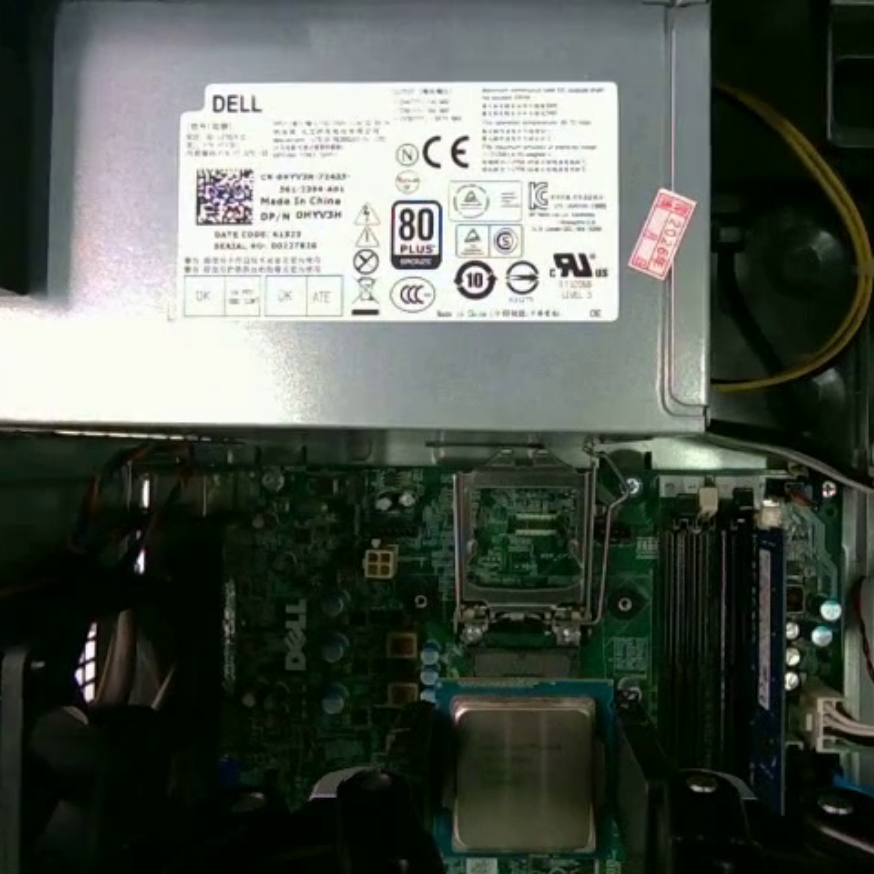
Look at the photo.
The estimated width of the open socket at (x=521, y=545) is 0.049 meters.
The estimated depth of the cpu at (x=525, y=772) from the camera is 0.145 meters.
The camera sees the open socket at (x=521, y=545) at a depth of 0.265 meters.
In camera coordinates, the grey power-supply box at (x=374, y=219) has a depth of 0.126 meters.
